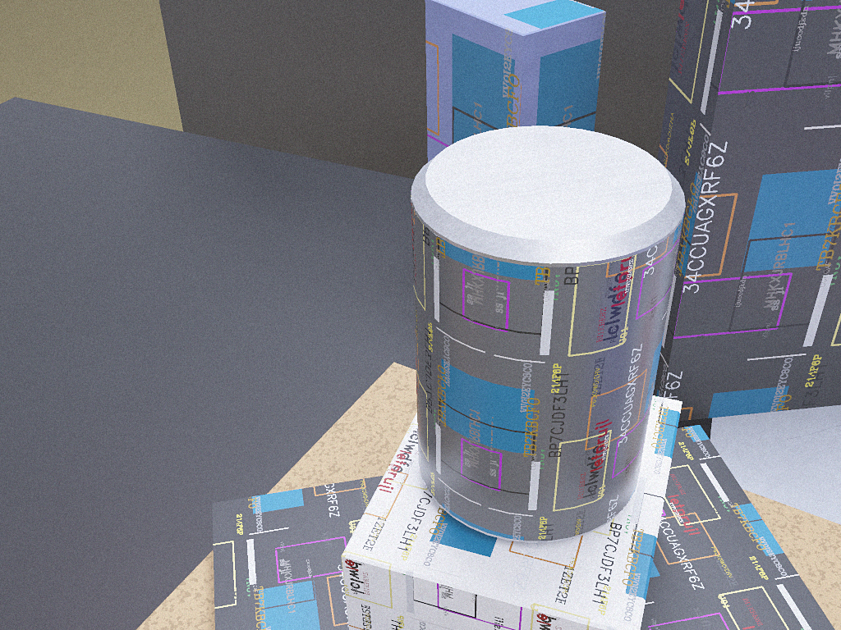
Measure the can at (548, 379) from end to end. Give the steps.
Actual size ≈ 12.6 cm
Edges: (548, 126), (548, 542)
Size in pixels = 542 - 126 = 416 px
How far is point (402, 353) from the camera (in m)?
0.598
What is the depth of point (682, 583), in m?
0.357
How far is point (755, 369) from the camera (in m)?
0.521
